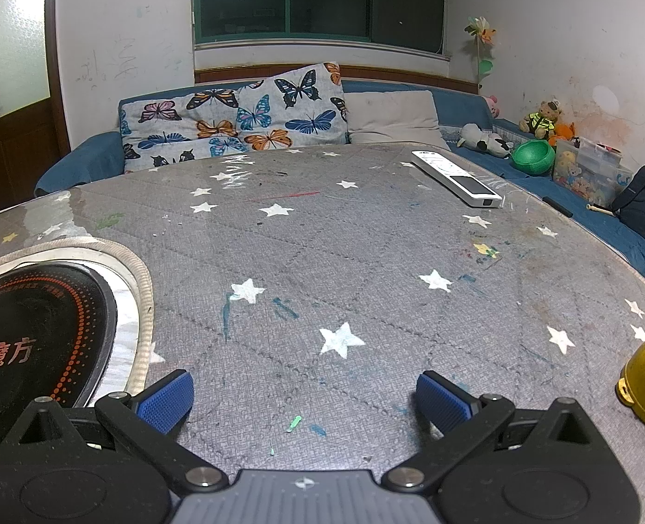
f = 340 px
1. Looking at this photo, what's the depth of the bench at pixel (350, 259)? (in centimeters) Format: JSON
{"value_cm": 24.2}
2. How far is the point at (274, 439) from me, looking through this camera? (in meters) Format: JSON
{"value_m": 0.125}
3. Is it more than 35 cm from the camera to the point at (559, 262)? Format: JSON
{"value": false}
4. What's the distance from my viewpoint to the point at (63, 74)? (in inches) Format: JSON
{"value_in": 50.7}
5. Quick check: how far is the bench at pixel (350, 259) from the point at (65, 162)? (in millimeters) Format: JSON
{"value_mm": 1348}
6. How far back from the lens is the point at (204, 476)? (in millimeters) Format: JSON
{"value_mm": 51}
